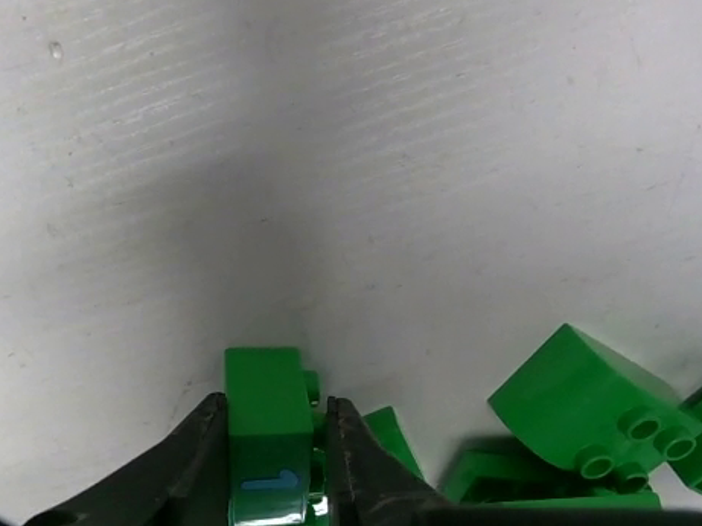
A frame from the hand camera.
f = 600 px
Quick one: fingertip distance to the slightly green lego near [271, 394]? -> ~9 millimetres
